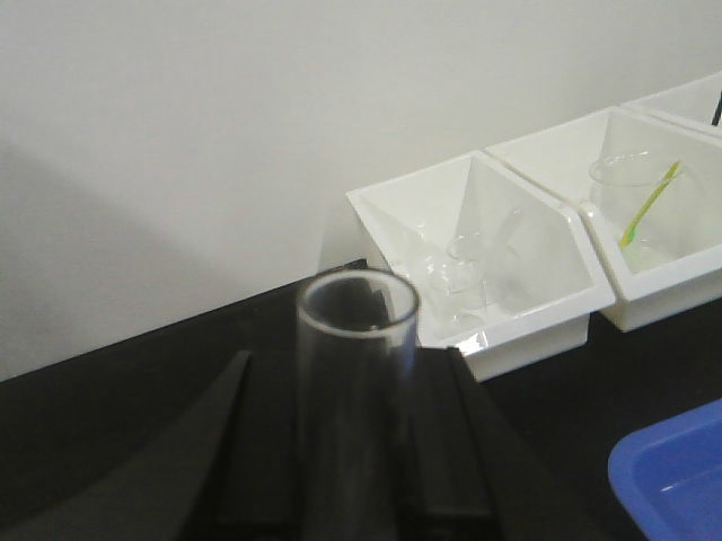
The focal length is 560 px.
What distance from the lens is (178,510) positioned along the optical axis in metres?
0.06

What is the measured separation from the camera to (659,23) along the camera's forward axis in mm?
656

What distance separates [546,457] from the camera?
393 mm

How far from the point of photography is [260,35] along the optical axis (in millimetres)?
572

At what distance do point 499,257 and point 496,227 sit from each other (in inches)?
1.28

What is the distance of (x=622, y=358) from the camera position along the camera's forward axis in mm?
451

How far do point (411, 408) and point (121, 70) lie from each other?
0.57 m

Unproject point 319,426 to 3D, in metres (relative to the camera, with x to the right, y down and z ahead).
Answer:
(-0.005, 0.028, 0.087)

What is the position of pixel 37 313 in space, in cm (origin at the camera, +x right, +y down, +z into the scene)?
(-36.1, 7.4, 64.4)

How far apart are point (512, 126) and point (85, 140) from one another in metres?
0.48

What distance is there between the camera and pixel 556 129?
2.005 feet

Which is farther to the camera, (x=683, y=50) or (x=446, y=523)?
(x=683, y=50)

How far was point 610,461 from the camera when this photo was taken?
34.4 cm

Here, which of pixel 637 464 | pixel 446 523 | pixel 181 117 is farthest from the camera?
pixel 181 117

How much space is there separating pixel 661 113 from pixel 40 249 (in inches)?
26.44

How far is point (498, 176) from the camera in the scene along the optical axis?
554 millimetres

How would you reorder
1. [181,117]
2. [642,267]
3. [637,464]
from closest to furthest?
[637,464]
[642,267]
[181,117]

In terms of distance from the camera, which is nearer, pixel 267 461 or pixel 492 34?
pixel 267 461

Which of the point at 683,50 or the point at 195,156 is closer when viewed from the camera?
the point at 195,156

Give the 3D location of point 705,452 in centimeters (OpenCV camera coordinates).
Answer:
(21.8, 12.6, 35.0)

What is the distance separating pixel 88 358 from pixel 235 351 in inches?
7.56

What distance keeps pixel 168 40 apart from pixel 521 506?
57.9 cm

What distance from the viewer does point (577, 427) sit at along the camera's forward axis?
16.00 inches
